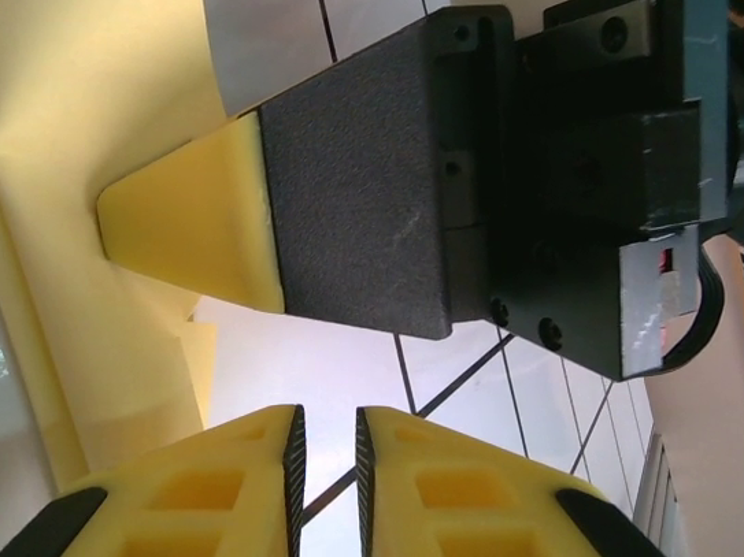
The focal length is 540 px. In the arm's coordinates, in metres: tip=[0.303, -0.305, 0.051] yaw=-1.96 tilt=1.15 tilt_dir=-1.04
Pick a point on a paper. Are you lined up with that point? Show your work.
Paper: at (59, 10)
Spot straight below the gripper: (182, 430)
Error right in the image ≈ -0.047 m
Error up in the image ≈ 0.074 m
Image right, in the arm's axes = (cos(yaw), sin(yaw)) = (cos(-1.96), sin(-1.96)) = (-0.379, -0.925)
Image up, in the arm's axes = (-sin(yaw), cos(yaw)) = (0.925, -0.379)
Move = error right × image right + error up × image up = -0.047 × (-0.379, -0.925) + 0.074 × (0.925, -0.379) = (0.086, 0.015) m
Goal = tip + move = (0.303, -0.305) + (0.086, 0.015) = (0.389, -0.290) m
Length of the move = √(0.086² + 0.015²) = 0.087 m
Lined up (within 0.02 m)? 0.087 ≥ 0.02, so no
